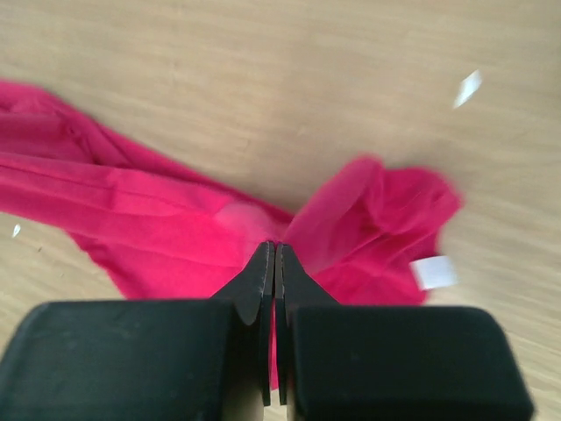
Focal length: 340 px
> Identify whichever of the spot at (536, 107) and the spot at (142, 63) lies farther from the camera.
the spot at (142, 63)
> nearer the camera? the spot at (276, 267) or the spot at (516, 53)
the spot at (276, 267)
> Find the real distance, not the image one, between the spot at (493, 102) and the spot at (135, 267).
approximately 0.393 m
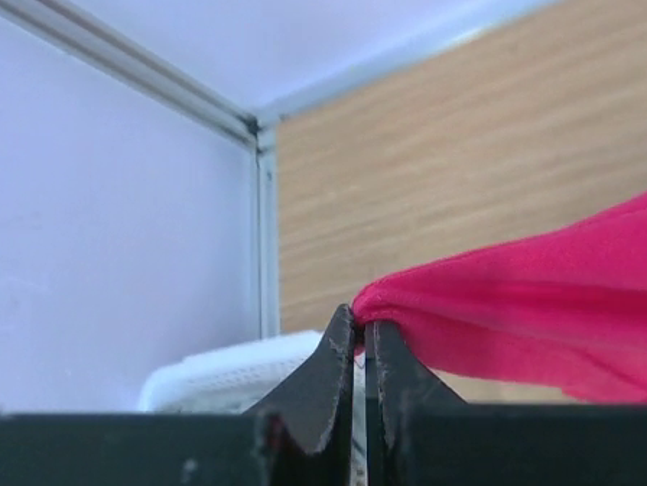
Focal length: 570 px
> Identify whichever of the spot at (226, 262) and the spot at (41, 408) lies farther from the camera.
the spot at (226, 262)
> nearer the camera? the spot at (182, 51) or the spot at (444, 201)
the spot at (444, 201)
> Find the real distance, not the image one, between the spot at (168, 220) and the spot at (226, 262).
approximately 0.084 m
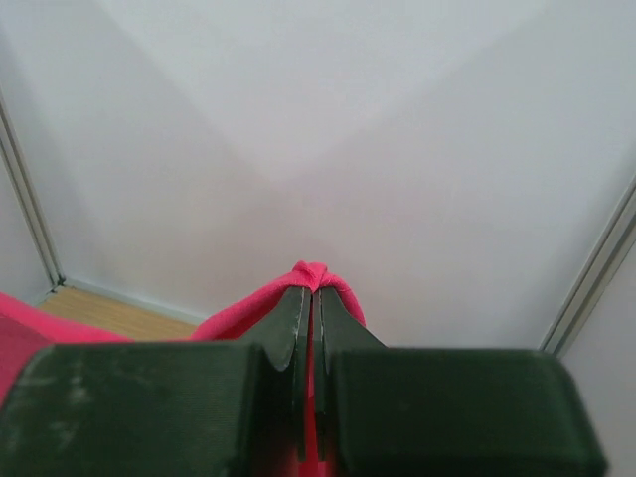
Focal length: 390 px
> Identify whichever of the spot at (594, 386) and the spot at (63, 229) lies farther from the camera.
the spot at (63, 229)
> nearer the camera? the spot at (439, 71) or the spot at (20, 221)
the spot at (439, 71)
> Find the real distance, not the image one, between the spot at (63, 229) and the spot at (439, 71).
approximately 0.946 m
